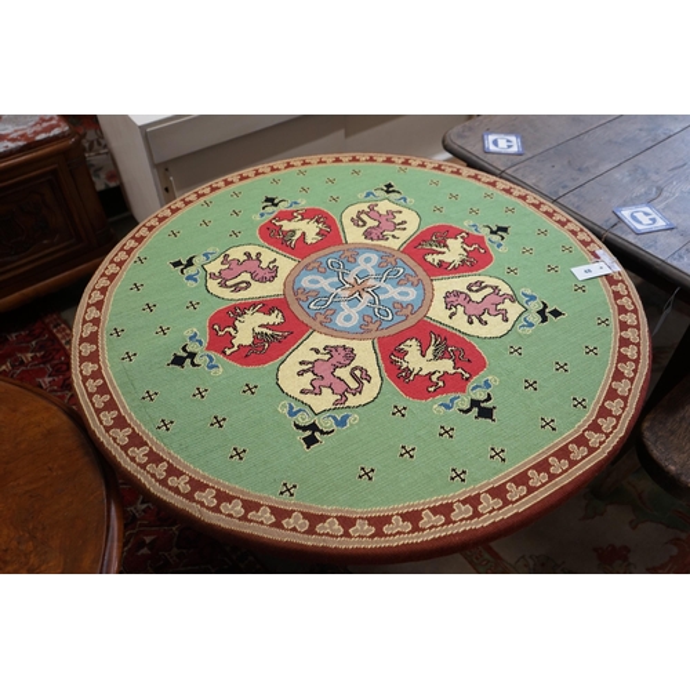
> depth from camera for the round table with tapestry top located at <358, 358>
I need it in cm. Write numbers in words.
one hundred forty-eight centimetres
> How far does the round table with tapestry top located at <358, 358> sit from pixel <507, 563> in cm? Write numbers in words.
sixty-two centimetres
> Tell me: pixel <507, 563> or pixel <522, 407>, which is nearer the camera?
pixel <522, 407>
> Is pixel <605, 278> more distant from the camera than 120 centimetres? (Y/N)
Y
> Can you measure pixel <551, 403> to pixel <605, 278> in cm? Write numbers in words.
thirty-two centimetres
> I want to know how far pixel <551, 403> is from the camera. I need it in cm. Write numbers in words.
one hundred forty-two centimetres
